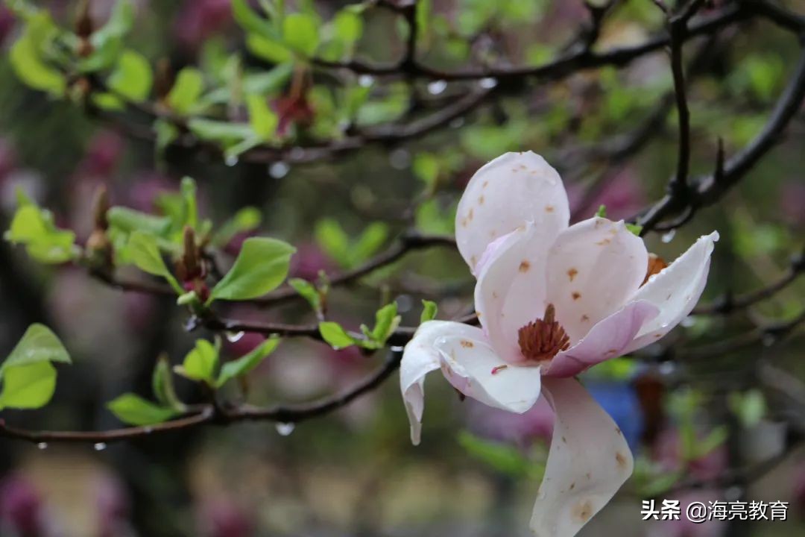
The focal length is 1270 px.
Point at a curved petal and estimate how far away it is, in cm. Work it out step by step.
Position in the image: (513, 287)
Edges: (497, 353), (530, 223)
Size in pixels = √((530 - 497)² + (353 - 223)²) = 134 px
Real size ≈ 6.1 cm
Distance from the camera = focal length · real size / size in pixels = 1270 · 6.1 / 134 = 57.8 cm
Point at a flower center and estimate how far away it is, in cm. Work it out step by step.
Position in the image: (543, 337)
Edges: (525, 357), (557, 322)
Size in pixels = √((557 - 525)² + (357 - 322)²) = 47 px
Real size ≈ 2.2 cm
Distance from the camera = focal length · real size / size in pixels = 1270 · 2.2 / 47 = 59.4 cm
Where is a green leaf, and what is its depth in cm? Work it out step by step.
Position in the image: (255, 270)
Edges: (210, 300), (289, 244)
Size in pixels = √((289 - 210)² + (300 - 244)²) = 97 px
Real size ≈ 4.9 cm
Distance from the camera = focal length · real size / size in pixels = 1270 · 4.9 / 97 = 64.2 cm
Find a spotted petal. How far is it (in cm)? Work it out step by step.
Position in the image: (463, 371)
Edges: (403, 359), (539, 386)
Size in pixels = √((539 - 403)² + (386 - 359)²) = 139 px
Real size ≈ 5.9 cm
Distance from the camera = focal length · real size / size in pixels = 1270 · 5.9 / 139 = 53.9 cm
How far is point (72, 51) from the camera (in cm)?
91.5
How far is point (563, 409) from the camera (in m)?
0.562
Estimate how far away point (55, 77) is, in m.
0.935
